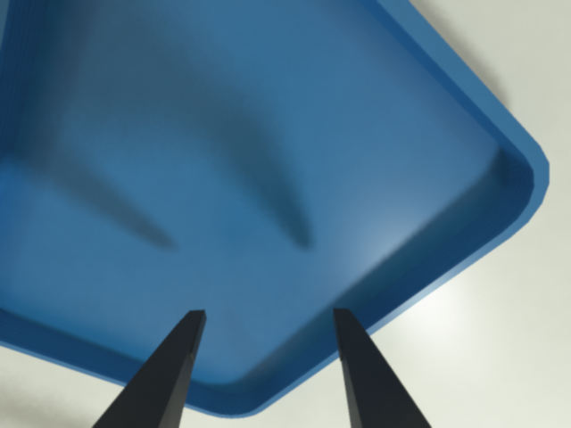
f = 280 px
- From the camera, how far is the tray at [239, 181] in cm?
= 12.7
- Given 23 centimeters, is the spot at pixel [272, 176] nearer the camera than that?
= yes
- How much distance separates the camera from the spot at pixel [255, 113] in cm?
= 11.2
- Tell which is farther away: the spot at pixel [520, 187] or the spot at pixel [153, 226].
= spot at pixel [153, 226]
